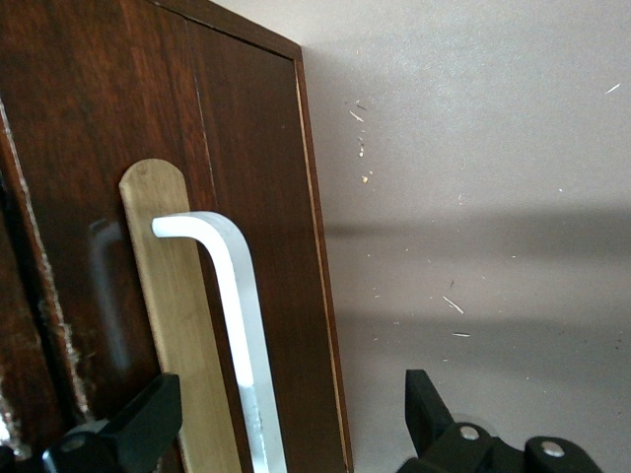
Question: Point (196, 129) is how far from the camera? No need to be exact.
Answer: 166 mm

Question: Point (268, 69) is how far from the camera? No need to be exact.
Answer: 223 mm

Question: Point (205, 355) is how far from the camera? No need to be exact.
Answer: 161 mm

Question: Point (215, 16) is how far from the camera? No need to be exact.
Answer: 179 mm

Question: Point (608, 190) is how far from the camera? No need to be exact.
Answer: 207 mm

